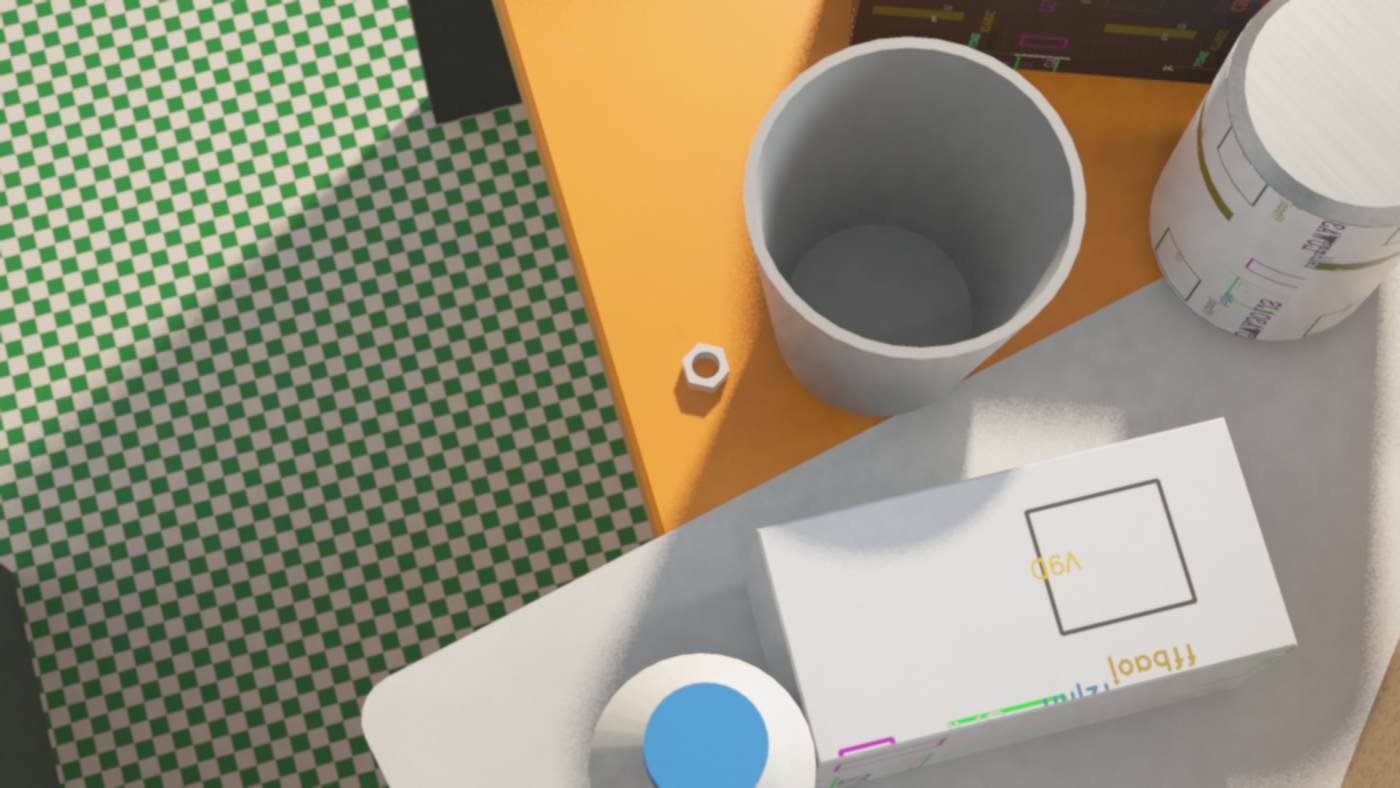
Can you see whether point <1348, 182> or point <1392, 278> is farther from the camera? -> Point <1392, 278> is farther.
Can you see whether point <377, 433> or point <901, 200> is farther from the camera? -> Point <377, 433> is farther.
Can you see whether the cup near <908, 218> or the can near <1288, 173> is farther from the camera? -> The cup is farther.
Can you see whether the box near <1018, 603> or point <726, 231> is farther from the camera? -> Point <726, 231> is farther.
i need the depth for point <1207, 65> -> It's about 74.2 cm away.
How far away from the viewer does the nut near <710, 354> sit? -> It's 72.2 cm away.
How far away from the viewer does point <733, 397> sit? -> Looks like 72.3 cm.
